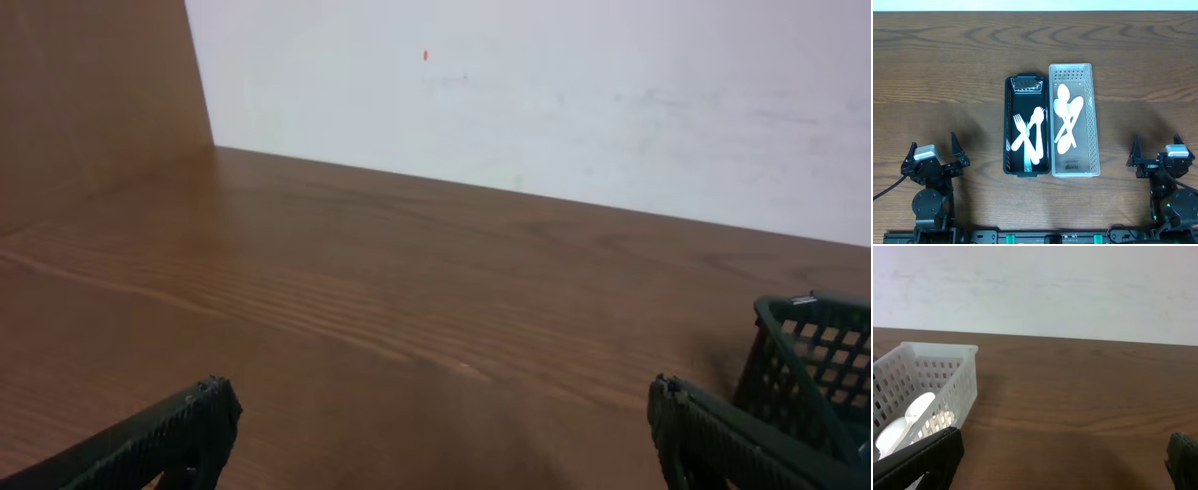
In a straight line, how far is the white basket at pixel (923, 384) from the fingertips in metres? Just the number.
0.366
